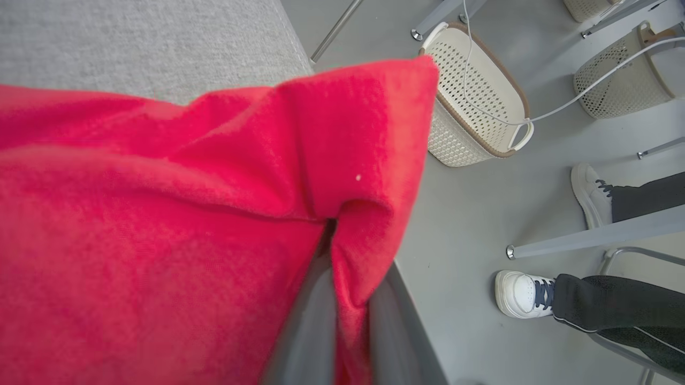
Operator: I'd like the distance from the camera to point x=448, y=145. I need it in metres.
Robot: Roughly 0.630 m.
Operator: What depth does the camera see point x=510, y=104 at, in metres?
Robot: Roughly 0.726 m.
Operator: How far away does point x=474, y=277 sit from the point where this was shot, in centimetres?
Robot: Roughly 63.0 cm.
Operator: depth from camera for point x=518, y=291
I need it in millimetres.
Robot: Roughly 618 mm.
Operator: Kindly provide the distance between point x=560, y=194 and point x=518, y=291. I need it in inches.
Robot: Roughly 17.1 in.
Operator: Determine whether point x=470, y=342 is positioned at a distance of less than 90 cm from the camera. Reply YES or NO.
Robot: YES.
